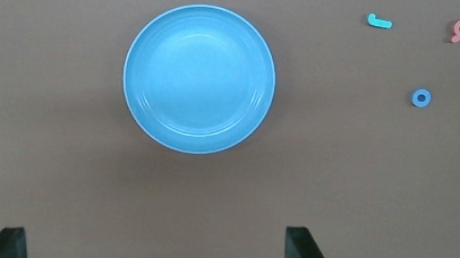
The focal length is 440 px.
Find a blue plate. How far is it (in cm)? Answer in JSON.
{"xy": [199, 66], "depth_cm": 58.7}
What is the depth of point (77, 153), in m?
0.613
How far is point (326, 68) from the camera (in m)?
0.591
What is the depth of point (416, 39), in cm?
58.4
